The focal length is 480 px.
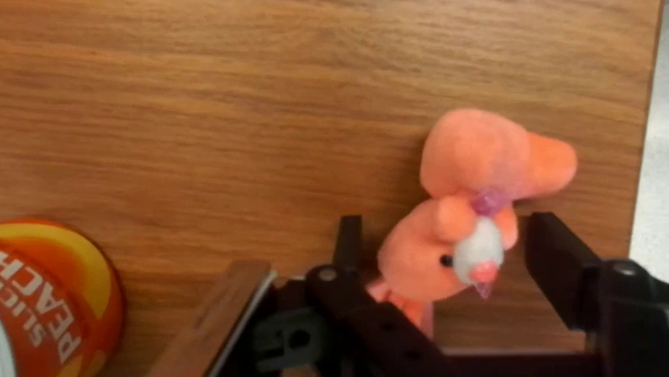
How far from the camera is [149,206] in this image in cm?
18.0

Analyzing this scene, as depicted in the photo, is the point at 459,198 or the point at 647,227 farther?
the point at 647,227

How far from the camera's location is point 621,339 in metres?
0.09

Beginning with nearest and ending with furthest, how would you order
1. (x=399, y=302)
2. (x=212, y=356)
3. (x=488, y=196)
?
(x=212, y=356), (x=488, y=196), (x=399, y=302)

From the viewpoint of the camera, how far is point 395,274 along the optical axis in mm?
156

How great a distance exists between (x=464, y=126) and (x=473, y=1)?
5.1 centimetres

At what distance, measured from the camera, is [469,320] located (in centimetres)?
17.6

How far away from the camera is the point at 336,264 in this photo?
0.423ft

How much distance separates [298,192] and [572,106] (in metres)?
0.10

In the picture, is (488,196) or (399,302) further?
(399,302)

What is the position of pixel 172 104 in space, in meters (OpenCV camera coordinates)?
(-0.057, -0.030, 0.176)

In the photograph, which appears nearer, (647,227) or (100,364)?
(100,364)

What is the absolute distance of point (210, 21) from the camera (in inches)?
6.82

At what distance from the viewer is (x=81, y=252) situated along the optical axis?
0.17m

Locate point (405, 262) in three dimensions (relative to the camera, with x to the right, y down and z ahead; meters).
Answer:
(0.023, 0.023, 0.152)

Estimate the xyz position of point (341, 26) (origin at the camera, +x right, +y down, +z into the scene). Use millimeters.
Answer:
(3, -56, 170)

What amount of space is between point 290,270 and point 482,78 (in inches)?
3.83

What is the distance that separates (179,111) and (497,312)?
0.447ft

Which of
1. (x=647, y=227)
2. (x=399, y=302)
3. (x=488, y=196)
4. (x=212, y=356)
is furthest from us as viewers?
(x=647, y=227)

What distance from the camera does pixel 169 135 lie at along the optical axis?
0.18 m

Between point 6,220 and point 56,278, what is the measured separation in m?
0.05

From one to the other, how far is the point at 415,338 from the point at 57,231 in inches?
5.44

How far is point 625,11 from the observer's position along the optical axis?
16.3cm
